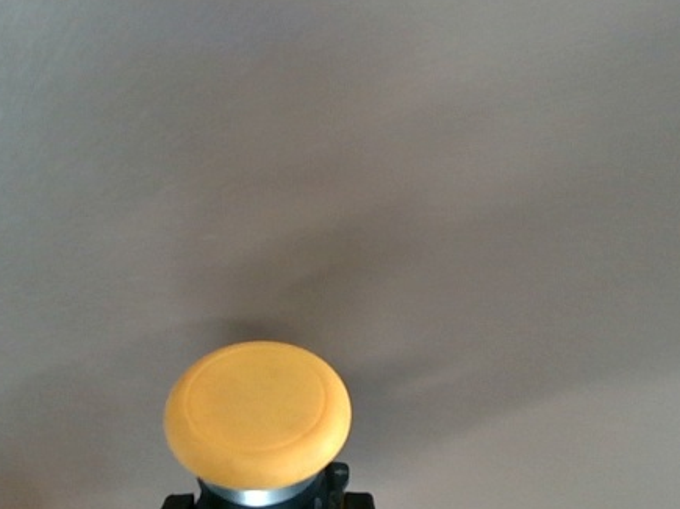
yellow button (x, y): 258,419
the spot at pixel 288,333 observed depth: 157 mm.
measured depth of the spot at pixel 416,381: 168 mm.
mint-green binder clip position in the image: No mint-green binder clip in view.
